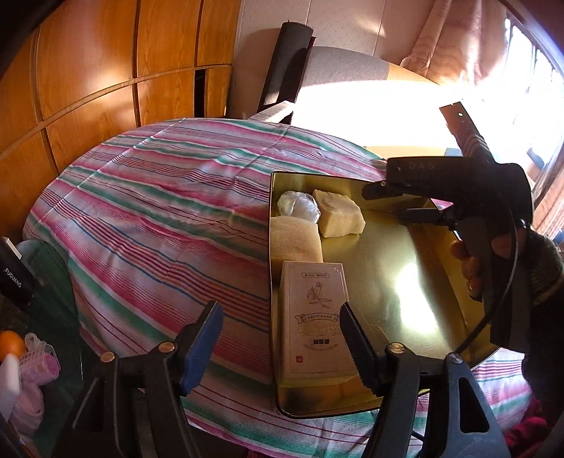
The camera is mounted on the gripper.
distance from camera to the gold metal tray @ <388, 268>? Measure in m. 0.258 m
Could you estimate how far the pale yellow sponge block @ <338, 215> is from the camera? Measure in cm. 26.1 cm
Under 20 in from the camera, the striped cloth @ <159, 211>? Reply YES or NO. YES
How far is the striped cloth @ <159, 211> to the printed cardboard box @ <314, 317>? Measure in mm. 256 mm
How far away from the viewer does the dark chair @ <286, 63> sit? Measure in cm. 79.0 cm
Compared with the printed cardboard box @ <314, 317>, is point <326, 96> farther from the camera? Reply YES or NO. YES
